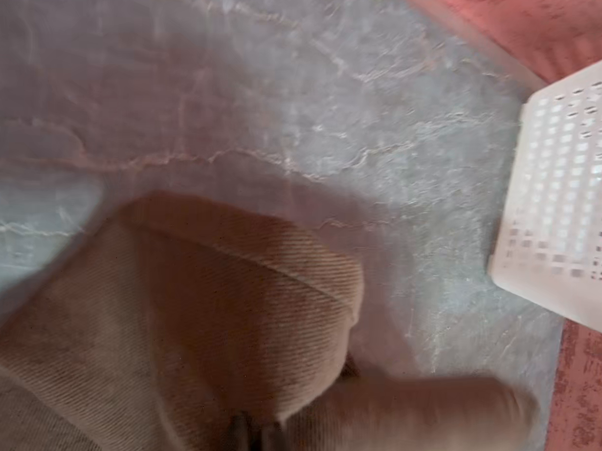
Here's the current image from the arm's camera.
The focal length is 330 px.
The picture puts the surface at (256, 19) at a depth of 0.180 meters.
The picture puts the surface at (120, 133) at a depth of 0.139 meters.
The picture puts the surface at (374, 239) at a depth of 0.258 meters.
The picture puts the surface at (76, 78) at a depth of 0.127 meters.
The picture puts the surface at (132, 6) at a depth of 0.140 meters.
